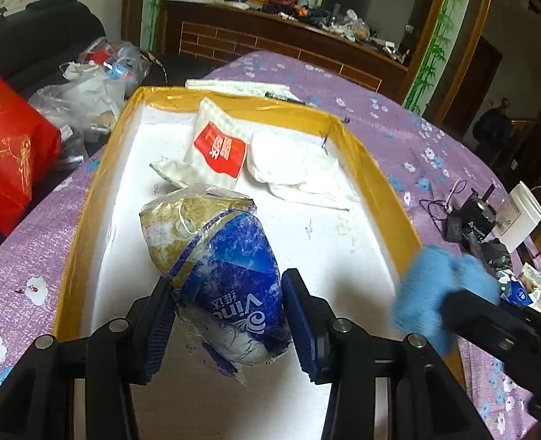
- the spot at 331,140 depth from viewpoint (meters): 0.288
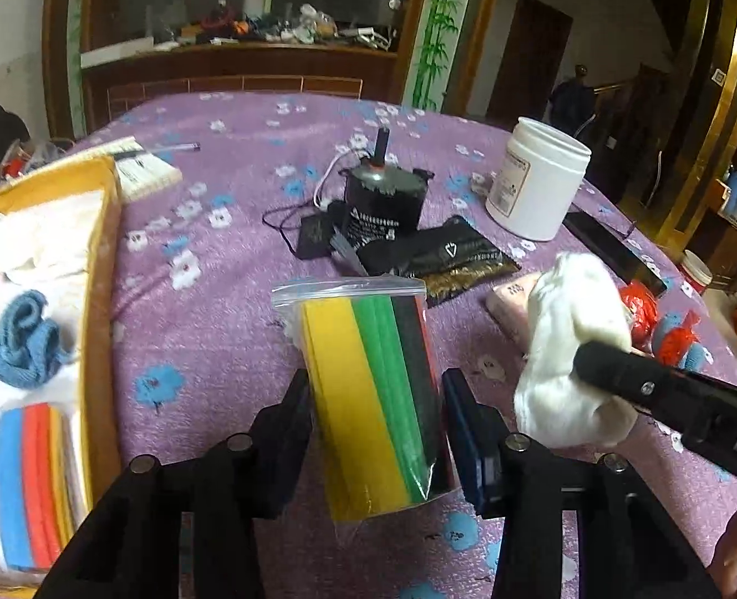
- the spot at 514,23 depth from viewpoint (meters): 3.065
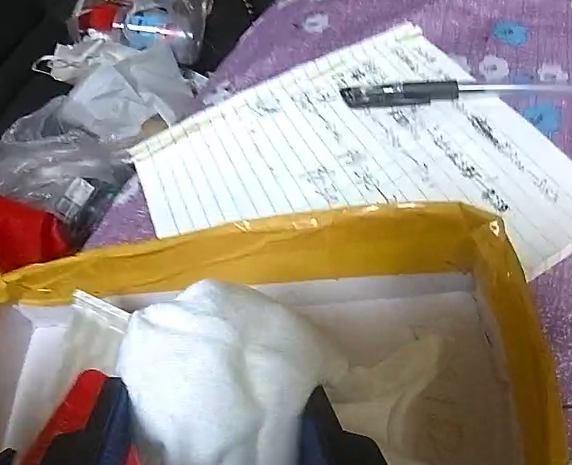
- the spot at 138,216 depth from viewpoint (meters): 0.259
